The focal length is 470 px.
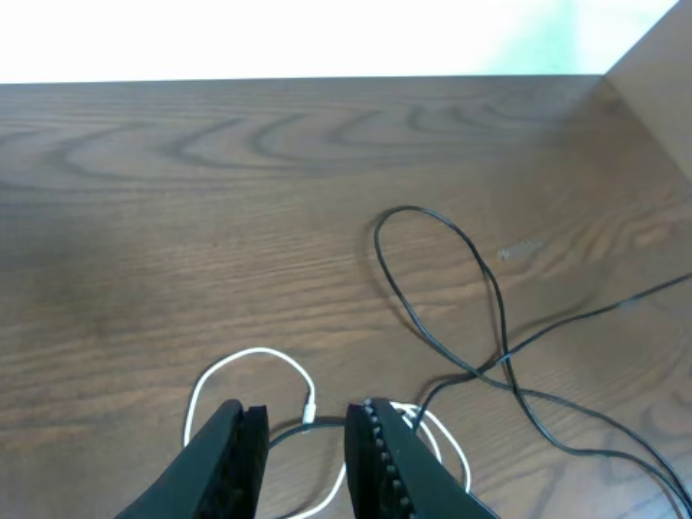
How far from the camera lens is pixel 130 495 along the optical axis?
1.043ft

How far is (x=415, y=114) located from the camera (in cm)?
66.9

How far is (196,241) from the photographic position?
43.6 centimetres

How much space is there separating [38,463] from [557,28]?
0.879m

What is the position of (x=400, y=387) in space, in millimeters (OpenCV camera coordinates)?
(50, 120, 447)

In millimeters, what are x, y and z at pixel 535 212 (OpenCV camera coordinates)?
(258, -64, 663)

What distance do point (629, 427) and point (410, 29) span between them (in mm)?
547

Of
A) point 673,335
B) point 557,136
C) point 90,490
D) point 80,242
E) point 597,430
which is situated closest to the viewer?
point 90,490

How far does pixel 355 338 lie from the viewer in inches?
17.87

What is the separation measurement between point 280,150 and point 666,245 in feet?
2.006

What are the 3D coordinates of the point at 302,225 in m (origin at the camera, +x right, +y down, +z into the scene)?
(-0.047, -0.036, 0.495)

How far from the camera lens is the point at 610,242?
0.698 m

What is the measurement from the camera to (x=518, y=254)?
0.607 metres

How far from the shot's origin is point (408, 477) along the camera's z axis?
65 mm

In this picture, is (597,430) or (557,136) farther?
(557,136)

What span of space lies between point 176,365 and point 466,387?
0.281 metres

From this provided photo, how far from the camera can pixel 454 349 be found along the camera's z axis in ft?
1.623

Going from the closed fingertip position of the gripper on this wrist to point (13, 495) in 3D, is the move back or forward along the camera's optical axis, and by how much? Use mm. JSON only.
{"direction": "forward", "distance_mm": 195}

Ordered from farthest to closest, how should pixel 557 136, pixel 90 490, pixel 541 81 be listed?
pixel 541 81 → pixel 557 136 → pixel 90 490

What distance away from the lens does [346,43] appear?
0.601 metres

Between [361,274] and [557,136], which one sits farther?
[557,136]

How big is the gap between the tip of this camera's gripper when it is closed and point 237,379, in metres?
0.312

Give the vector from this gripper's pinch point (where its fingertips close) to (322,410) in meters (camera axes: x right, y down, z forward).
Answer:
(-0.012, 0.097, 0.311)

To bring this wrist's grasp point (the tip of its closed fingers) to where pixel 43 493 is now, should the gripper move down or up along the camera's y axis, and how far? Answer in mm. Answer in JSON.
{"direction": "down", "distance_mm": 125}

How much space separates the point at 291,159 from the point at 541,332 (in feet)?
1.144

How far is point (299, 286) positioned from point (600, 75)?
847mm

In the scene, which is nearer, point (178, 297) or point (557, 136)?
point (178, 297)
